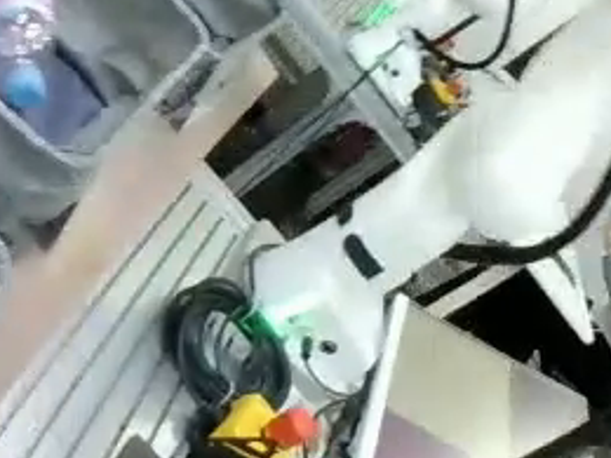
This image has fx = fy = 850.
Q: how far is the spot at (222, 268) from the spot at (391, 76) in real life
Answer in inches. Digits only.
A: 45.5
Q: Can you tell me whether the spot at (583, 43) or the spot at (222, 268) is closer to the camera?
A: spot at (583, 43)
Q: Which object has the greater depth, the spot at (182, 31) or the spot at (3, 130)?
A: spot at (182, 31)
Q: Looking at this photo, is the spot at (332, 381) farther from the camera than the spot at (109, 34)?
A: Yep
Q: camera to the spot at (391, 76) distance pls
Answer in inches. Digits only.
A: 80.7
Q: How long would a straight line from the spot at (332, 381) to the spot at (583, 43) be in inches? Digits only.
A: 19.6
